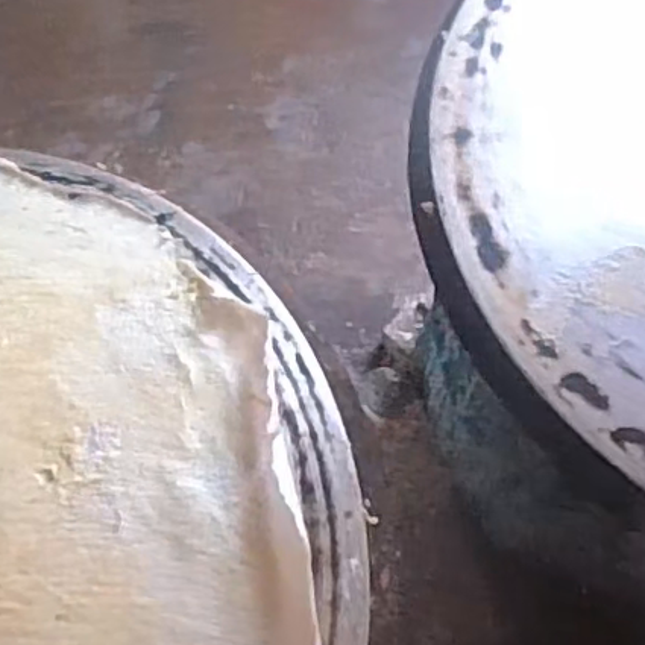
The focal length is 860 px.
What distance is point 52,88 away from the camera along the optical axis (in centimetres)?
159.4

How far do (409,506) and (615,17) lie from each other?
676 millimetres

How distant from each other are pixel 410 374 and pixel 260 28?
843 mm

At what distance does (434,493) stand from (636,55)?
64.8 cm

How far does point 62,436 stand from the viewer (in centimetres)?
57.5

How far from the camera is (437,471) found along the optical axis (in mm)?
1161

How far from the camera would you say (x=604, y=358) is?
0.590 metres

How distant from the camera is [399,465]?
3.810 ft

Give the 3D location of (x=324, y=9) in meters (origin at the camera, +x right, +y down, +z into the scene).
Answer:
(0.003, -0.631, 1.686)

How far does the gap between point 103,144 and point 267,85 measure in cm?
32.7

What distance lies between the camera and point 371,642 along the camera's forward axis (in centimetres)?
55.0

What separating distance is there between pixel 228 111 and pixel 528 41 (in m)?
0.944

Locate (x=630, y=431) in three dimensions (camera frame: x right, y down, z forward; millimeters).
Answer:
(198, 69, 574)

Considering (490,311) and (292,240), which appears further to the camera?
(292,240)

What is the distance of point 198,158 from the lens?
1.541 meters

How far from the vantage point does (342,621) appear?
0.546 meters

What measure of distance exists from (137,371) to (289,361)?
0.105 m

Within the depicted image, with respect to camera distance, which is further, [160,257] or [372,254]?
[372,254]

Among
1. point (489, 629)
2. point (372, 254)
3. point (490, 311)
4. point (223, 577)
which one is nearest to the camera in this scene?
point (223, 577)

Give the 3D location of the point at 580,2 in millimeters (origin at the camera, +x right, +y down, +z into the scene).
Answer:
(216, -269, 709)

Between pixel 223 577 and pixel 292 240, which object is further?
pixel 292 240

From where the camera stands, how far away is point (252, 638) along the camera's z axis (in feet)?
1.770

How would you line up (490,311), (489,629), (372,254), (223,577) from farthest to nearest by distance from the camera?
1. (372,254)
2. (489,629)
3. (490,311)
4. (223,577)
